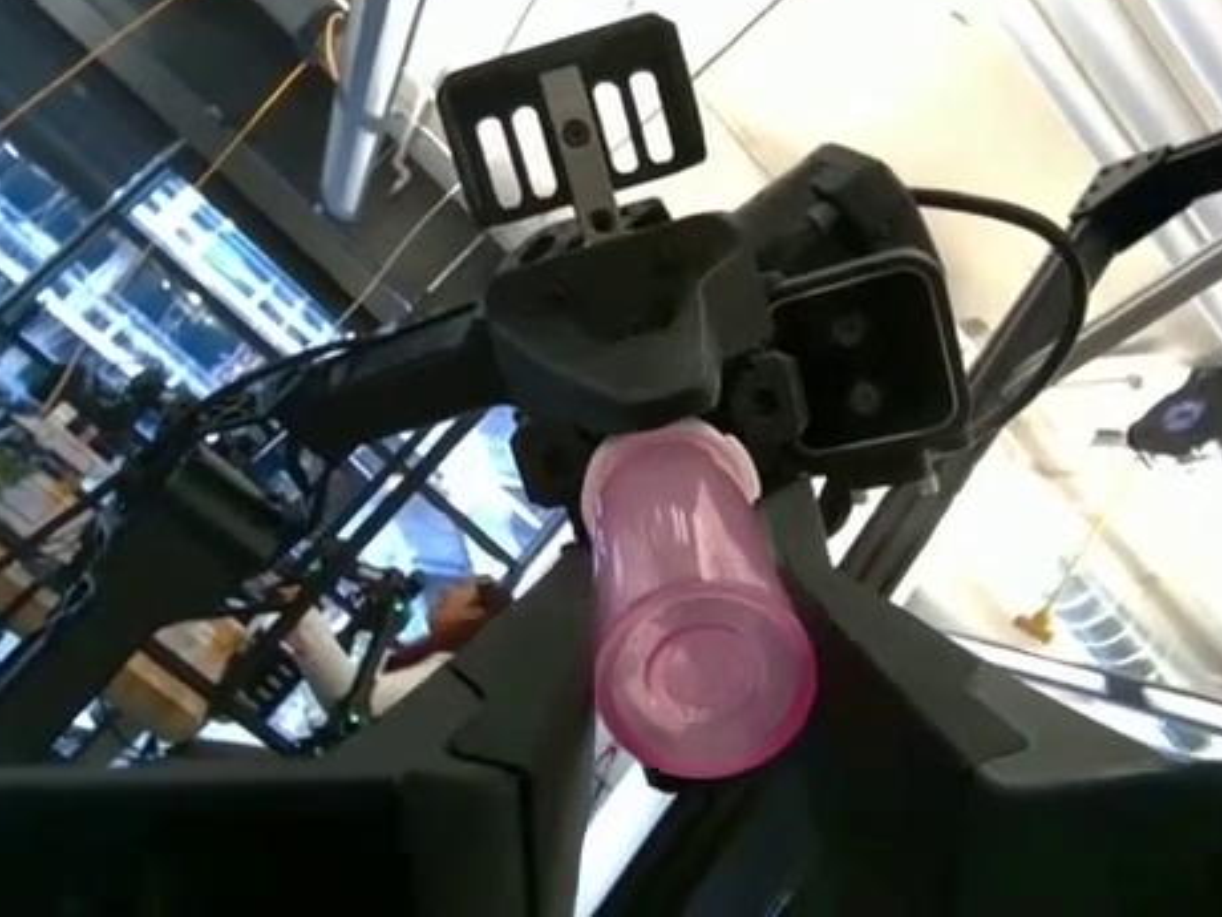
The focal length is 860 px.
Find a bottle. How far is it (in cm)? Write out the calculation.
Position in the image: (705, 655)
Edge pixels: (598, 622), (780, 583)
Size in the image = √((780 − 598)² + (622 − 583)²) = 186 px
Actual size ≈ 2.0 cm
Depth = focal length × actual size ÷ size in the image = 860 × 2.0 ÷ 186 = 9.2 cm
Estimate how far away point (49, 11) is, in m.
3.889
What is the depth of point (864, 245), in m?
0.269
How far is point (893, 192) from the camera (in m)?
0.271
